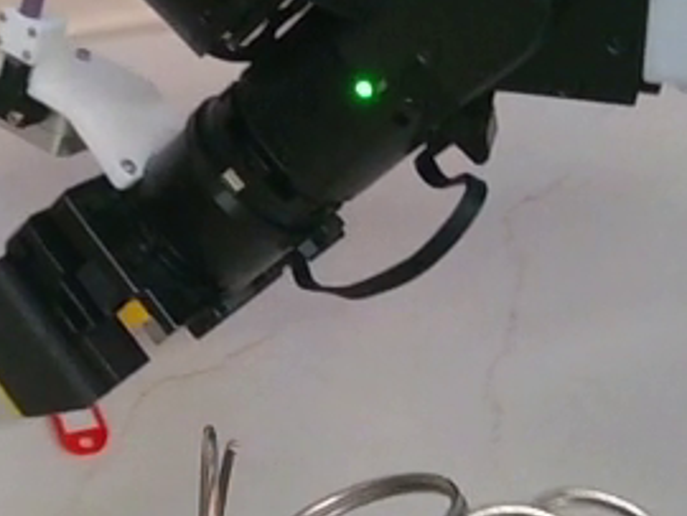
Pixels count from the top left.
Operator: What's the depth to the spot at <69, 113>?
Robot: Depth: 346mm.
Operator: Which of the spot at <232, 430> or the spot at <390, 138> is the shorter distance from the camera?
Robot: The spot at <390, 138> is nearer the lens.
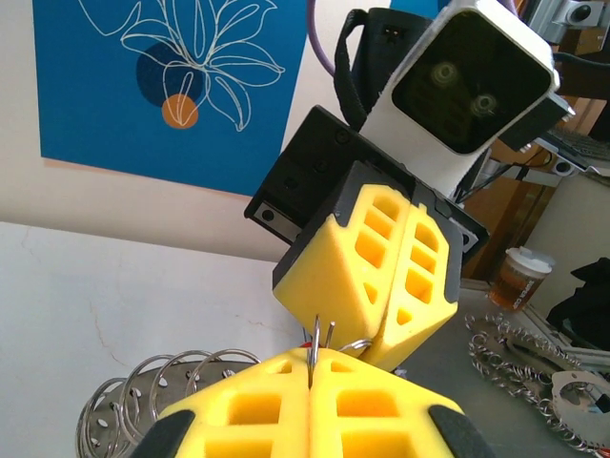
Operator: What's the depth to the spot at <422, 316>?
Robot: Depth: 108mm.
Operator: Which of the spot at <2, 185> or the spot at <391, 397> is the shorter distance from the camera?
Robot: The spot at <391, 397> is nearer the lens.
